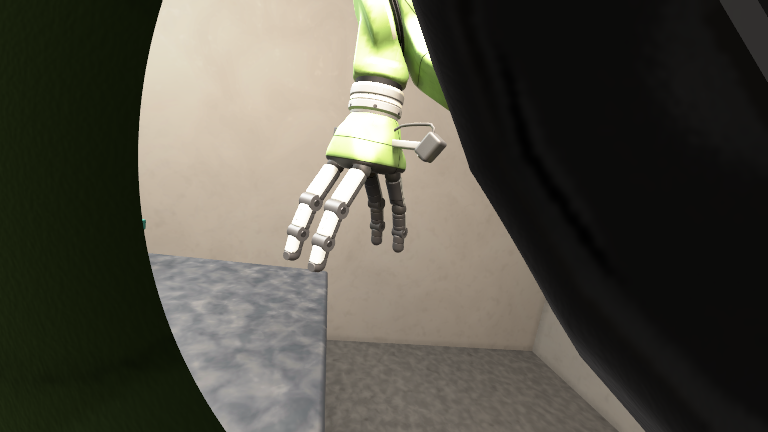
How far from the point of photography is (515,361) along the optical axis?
2079 mm

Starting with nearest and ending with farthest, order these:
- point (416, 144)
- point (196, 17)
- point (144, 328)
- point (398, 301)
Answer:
point (144, 328) < point (416, 144) < point (196, 17) < point (398, 301)

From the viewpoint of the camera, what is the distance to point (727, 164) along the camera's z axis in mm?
20

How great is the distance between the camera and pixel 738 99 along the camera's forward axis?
1.9cm

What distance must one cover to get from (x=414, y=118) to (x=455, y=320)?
1.402m

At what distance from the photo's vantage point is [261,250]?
5.828 feet

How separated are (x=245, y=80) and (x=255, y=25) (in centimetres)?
28.6

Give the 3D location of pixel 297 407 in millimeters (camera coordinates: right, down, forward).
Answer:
(-125, 278, 430)

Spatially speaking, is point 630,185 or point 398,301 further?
point 398,301

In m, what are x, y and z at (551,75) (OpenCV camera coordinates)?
(0.013, -0.011, 0.022)

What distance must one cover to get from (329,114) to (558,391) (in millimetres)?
2179

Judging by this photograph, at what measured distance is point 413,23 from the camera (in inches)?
11.25

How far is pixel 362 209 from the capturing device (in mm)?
1842

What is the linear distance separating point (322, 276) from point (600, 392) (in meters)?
1.830

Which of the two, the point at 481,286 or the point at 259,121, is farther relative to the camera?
the point at 481,286

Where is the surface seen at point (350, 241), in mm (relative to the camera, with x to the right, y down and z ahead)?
(-211, 160, 1864)

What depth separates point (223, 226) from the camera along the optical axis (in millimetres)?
1715

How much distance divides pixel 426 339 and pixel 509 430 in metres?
0.724

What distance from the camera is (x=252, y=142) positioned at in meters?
1.666

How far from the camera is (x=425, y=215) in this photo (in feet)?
6.308

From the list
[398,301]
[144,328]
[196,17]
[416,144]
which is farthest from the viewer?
[398,301]

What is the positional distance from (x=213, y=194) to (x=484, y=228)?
1695 millimetres

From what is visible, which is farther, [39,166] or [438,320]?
[438,320]
